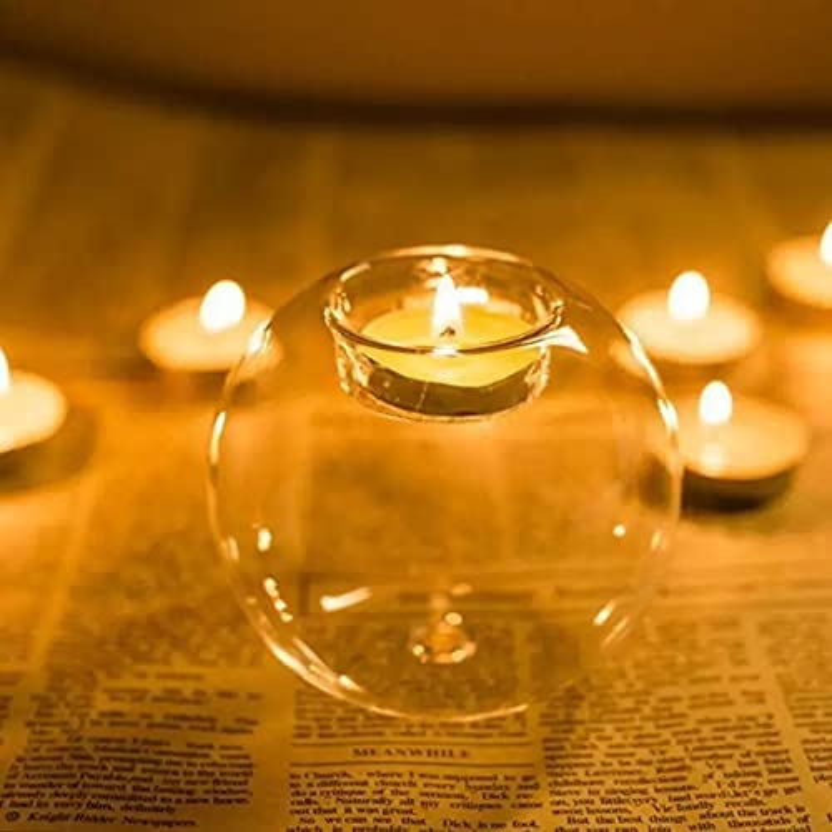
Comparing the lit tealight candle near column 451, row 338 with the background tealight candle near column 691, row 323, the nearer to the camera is the lit tealight candle.
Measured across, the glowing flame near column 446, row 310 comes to six millimetres.
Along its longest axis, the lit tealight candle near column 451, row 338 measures thirty-six millimetres.
